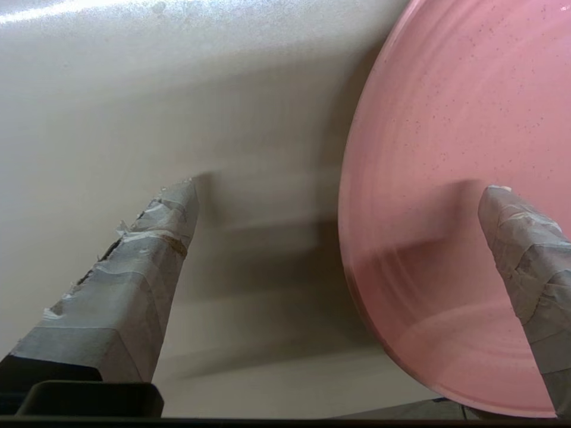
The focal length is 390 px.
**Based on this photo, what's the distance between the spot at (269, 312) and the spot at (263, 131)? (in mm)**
78 mm

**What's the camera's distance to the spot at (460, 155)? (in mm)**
139 mm

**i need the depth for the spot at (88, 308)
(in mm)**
83 mm

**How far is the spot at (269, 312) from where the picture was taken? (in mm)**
165 mm

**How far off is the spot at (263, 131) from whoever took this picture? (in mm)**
134 mm

